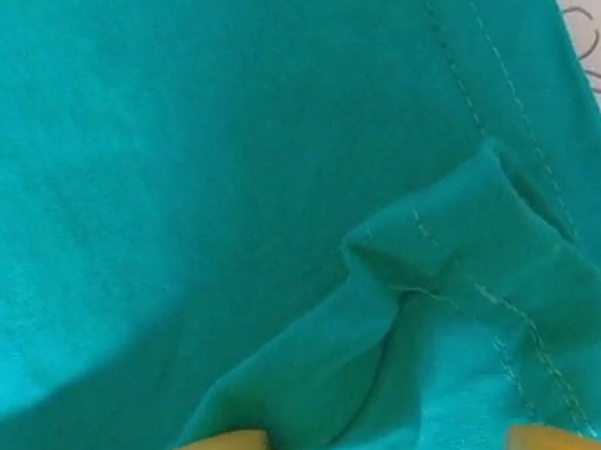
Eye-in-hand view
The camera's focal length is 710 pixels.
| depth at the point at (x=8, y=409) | 121 mm |
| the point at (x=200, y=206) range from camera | 112 mm |
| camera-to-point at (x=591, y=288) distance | 100 mm |
